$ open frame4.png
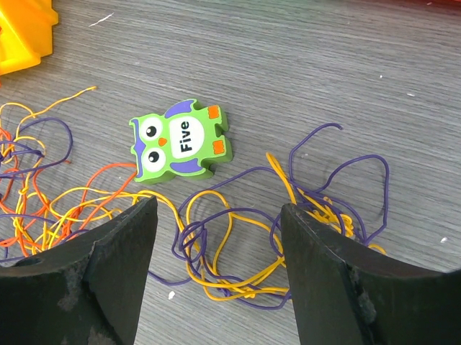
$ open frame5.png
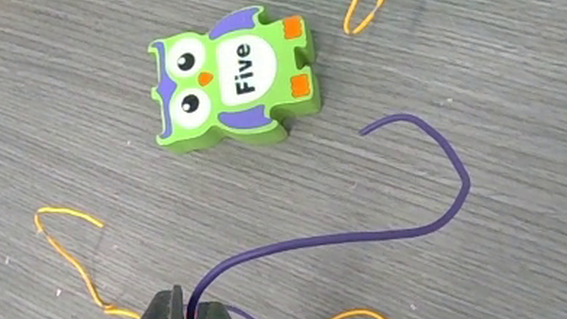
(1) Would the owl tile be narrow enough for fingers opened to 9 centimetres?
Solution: Yes.
